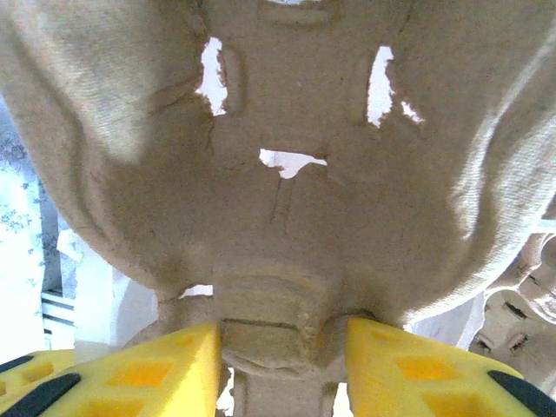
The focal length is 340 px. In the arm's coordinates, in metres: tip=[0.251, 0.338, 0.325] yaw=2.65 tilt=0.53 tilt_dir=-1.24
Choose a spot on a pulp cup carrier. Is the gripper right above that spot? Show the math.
Pulp cup carrier: pixel (278, 174)
Where the gripper would land: (282, 337)
Offset right in the picture ~ -0.007 m
Offset up in the picture ~ 0.045 m
Picture right, in the arm's axes = (cos(yaw), sin(yaw)) = (cos(2.65), sin(2.65)) = (-0.882, 0.472)
Picture up, in the arm's axes = (-sin(yaw), cos(yaw)) = (-0.472, -0.882)
Move = offset right * picture right + offset up * picture up = -0.007 * (-0.882, 0.472) + 0.045 * (-0.472, -0.882) = (-0.015, -0.043) m
Goal = tip + move = (0.251, 0.338) + (-0.015, -0.043) = (0.236, 0.295) m
Length of the move = sqrt((-0.015)**2 + (-0.043)**2) = 0.046 m
Lined up (within 0.02 m)? 0.046 >= 0.02, so no
